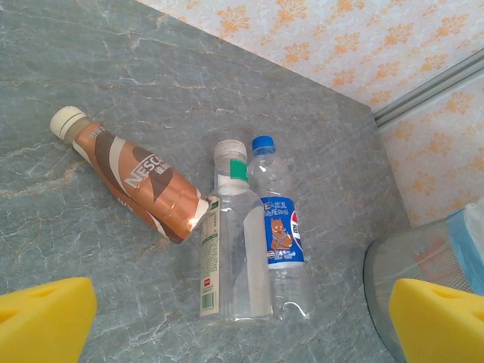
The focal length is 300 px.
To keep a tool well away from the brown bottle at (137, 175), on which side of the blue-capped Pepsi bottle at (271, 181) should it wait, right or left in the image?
right
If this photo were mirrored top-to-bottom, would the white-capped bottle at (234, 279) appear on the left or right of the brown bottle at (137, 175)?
right
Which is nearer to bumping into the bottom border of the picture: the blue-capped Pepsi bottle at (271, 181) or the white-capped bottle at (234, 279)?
the white-capped bottle
